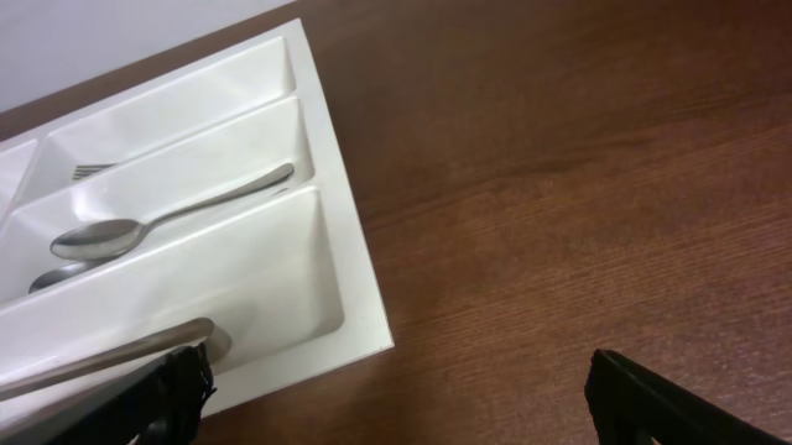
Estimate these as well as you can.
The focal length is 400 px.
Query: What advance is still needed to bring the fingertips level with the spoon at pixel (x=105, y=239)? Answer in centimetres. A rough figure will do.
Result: 20
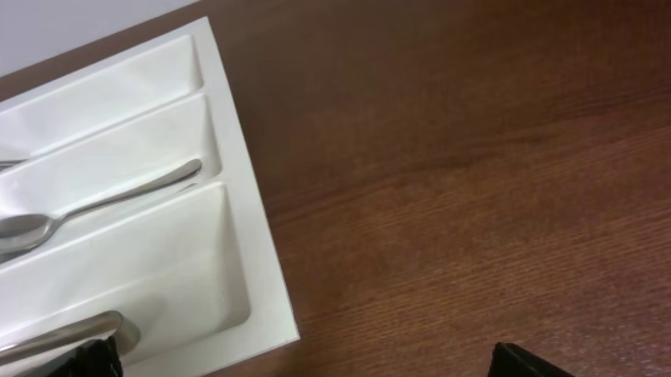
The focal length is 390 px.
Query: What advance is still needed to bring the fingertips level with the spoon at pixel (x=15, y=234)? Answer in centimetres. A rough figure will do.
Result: 20
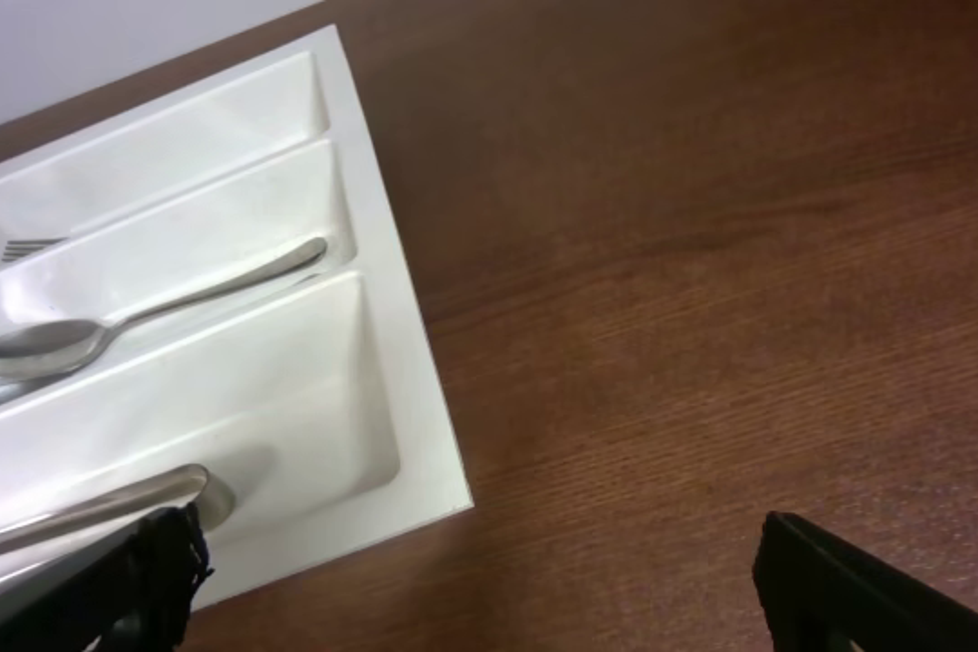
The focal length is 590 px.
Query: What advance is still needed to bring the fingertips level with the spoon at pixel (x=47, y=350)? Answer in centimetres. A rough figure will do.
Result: 20
